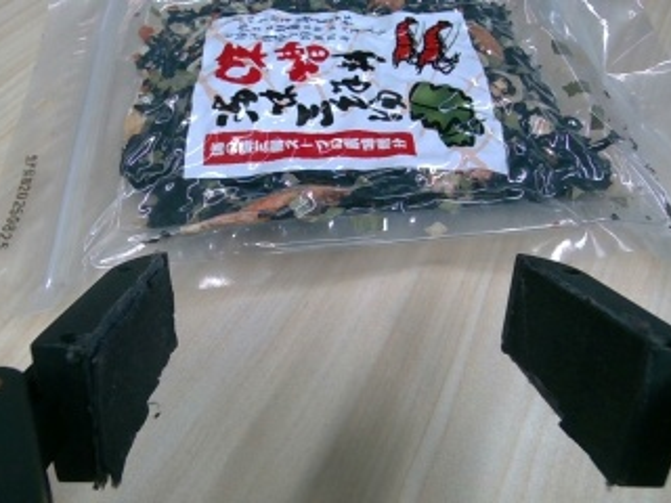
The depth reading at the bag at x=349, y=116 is 18.0 centimeters.
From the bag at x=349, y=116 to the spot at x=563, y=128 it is 8.5 centimeters.
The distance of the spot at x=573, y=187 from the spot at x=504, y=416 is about 8.8 centimeters.
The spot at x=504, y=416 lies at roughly 14.2 centimeters from the camera.
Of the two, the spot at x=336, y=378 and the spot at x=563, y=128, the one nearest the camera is the spot at x=336, y=378.
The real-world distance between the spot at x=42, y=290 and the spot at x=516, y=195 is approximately 17.3 centimeters.
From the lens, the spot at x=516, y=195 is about 16.9 centimeters away.
